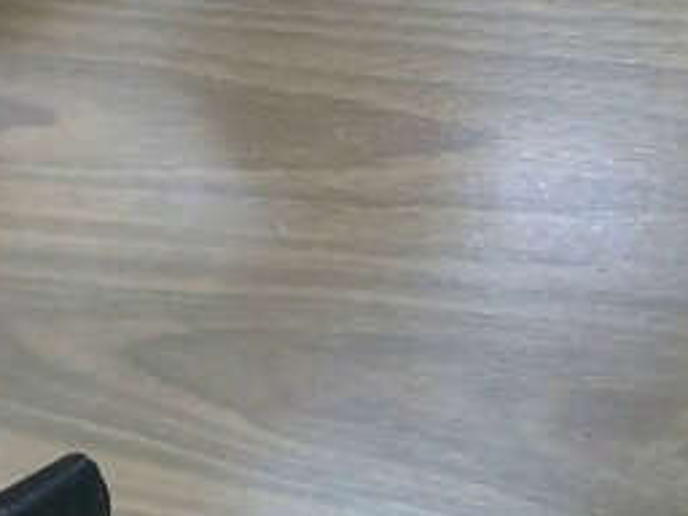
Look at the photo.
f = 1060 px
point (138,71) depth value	30.9 centimetres
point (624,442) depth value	24.4 centimetres
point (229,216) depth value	29.4 centimetres
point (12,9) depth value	33.0 centimetres
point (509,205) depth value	25.9 centimetres
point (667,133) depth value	24.3 centimetres
